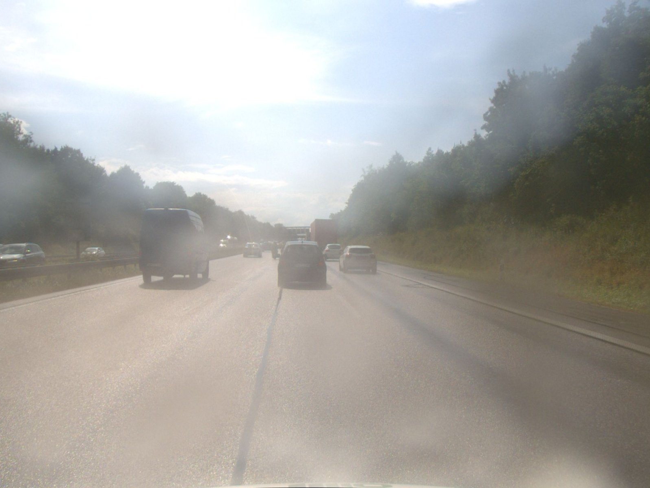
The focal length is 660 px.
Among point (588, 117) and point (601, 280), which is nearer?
point (601, 280)

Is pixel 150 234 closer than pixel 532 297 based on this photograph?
No

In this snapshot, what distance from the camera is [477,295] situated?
19.7 m

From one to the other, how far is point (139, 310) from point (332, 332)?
17.7 feet

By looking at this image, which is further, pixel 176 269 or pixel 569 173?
pixel 569 173

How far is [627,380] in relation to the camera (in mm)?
7502

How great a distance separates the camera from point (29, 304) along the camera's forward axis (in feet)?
50.6

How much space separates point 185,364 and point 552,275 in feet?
78.8

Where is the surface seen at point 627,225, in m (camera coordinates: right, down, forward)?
(12.96, -0.74, 28.56)

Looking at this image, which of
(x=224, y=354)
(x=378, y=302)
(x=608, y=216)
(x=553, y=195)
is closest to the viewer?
(x=224, y=354)

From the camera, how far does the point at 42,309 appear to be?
14492mm

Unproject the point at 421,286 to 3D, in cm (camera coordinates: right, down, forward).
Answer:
(350, 145, 2381)

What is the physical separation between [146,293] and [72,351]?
10511 mm

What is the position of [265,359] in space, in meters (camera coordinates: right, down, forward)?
(-0.79, 1.45, 8.65)

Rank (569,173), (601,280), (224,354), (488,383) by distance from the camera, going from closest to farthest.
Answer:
(488,383)
(224,354)
(601,280)
(569,173)

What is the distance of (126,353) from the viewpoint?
883 centimetres

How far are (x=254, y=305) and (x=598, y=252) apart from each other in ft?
55.6

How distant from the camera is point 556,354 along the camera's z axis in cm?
917

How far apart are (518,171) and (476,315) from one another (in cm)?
2923

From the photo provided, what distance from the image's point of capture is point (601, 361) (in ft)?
28.6

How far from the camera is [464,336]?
434 inches

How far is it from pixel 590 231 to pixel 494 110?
2103 centimetres

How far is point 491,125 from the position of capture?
4762 cm
